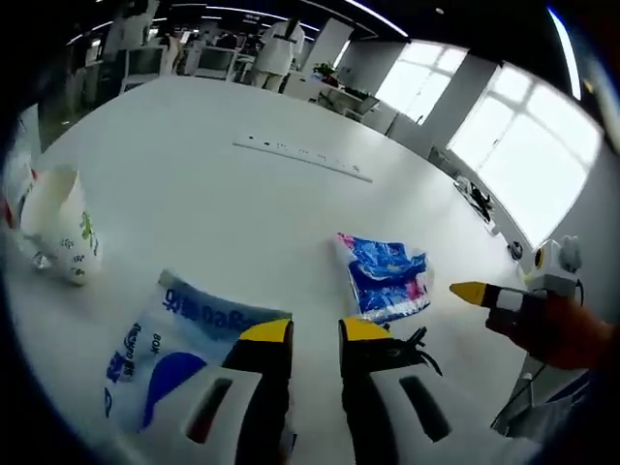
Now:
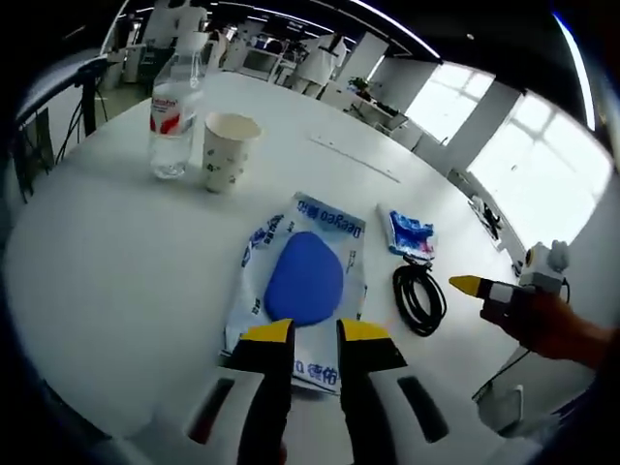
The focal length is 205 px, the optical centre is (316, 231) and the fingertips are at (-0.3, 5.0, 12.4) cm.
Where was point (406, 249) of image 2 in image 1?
[381, 312]
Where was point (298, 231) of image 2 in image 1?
[167, 350]
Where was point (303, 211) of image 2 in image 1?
[175, 309]
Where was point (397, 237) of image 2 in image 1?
[365, 298]
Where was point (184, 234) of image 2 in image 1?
out of view
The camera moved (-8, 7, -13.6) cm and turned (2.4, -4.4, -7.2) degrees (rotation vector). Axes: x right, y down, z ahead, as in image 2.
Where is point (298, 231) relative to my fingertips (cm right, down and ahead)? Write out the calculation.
In image 1: (167, 350)
Lens distortion: too large to triangulate
Depth by eye ≈ 23.2 cm
Right of the camera = (x − centre x) × depth ÷ focal length = (298 − 316) × 23.2 ÷ 205 = -2.0 cm
Down from the camera = (y − centre y) × depth ÷ focal length = (231 − 231) × 23.2 ÷ 205 = 0.0 cm
Offset = (right, down, depth) − fingertips = (-2.0, 0.0, 23.2) − (-0.3, 5.0, 12.4) = (-1.7, -5.0, 10.8) cm
Between the fingers? no
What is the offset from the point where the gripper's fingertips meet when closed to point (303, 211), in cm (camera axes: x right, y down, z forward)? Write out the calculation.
In image 1: (175, 309)
Lens distortion: too large to triangulate
Depth by eye ≈ 24.8 cm
Right of the camera = (x − centre x) × depth ÷ focal length = (303 − 316) × 24.8 ÷ 205 = -1.6 cm
Down from the camera = (y − centre y) × depth ÷ focal length = (211 − 231) × 24.8 ÷ 205 = -2.4 cm
Offset = (right, down, depth) − fingertips = (-1.6, -2.4, 24.8) − (-0.3, 5.0, 12.4) = (-1.3, -7.4, 12.4) cm
Between the fingers? no
